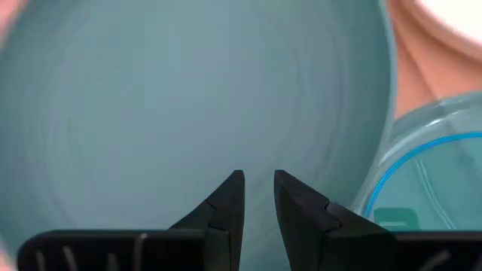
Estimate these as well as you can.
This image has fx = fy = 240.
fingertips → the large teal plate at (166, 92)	9.8 centimetres
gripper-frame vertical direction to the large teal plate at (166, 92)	up
